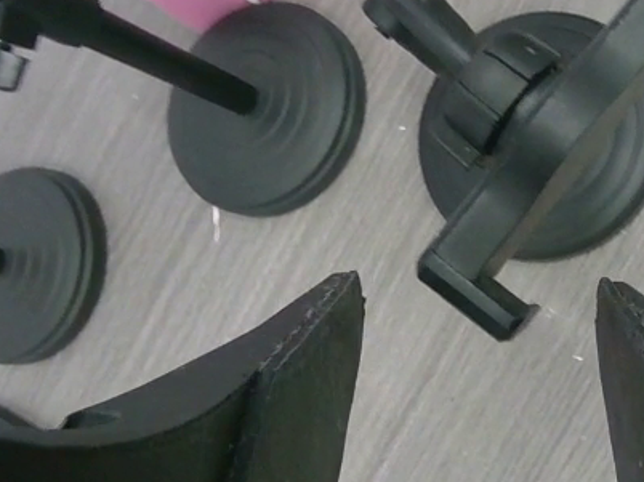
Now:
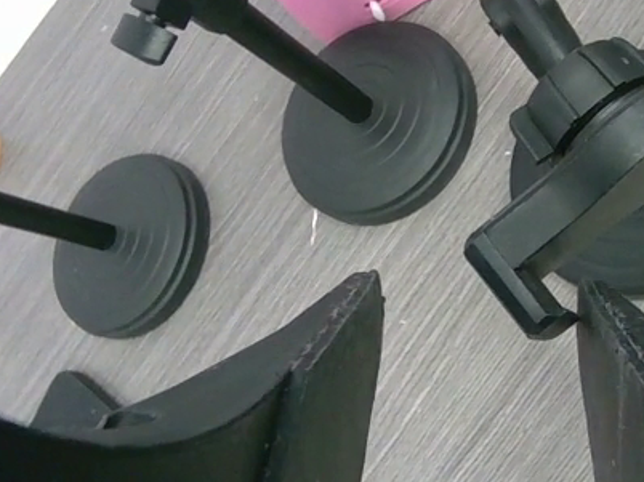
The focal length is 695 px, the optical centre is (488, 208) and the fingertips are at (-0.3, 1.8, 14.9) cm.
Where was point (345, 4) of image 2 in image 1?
out of view
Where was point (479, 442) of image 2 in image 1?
[410, 416]
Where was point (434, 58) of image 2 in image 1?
[315, 38]
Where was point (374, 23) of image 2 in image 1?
[247, 6]
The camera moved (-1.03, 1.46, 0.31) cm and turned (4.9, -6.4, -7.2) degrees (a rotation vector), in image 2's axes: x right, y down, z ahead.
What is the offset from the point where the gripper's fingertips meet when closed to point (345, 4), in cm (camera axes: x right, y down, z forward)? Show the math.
Match in image 1: out of view, so can't triangulate
Depth by eye ~ 37.2 cm
Right of the camera = (x - centre x) * depth / focal length = (345 - 488) * 37.2 / 695 = -7.7 cm
Down from the camera = (y - centre y) * depth / focal length = (4 - 208) * 37.2 / 695 = -10.9 cm
Offset = (right, down, depth) - fingertips = (-7.7, -10.9, 37.2) - (-0.3, 1.8, 14.9) = (-7.4, -12.7, 22.3) cm
Between the fingers? no
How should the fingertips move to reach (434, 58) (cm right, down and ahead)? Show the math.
Match in image 1: (315, 38)
Lens distortion: small
With the camera's turn undone = (315, 38) rotated by (-4.9, 6.4, 7.2) degrees = (416, 88)
Disparity in y = 88 - 58 = 30 px
Pixels from centre = 88 - 208 = -120 px
Depth = (focal length * move down - pixels from centre * move ahead) / disparity = (695 * 1.46 - (-120) * 0.31) / 30 = (1014.7 - (-37.2)) / 30 = 1051.9 / 30 = 35.1 cm
Right of the camera = (x - centre x) * depth / focal length = (434 - 488) * 35.1 / 695 = -2.7 cm
Down from the camera = (y - centre y) * depth / focal length = (58 - 208) * 35.1 / 695 = -7.6 cm
Offset = (right, down, depth) - fingertips = (-2.7, -7.6, 35.1) - (-0.3, 1.8, 14.9) = (-2.4, -9.4, 20.2) cm
Between the fingers? no
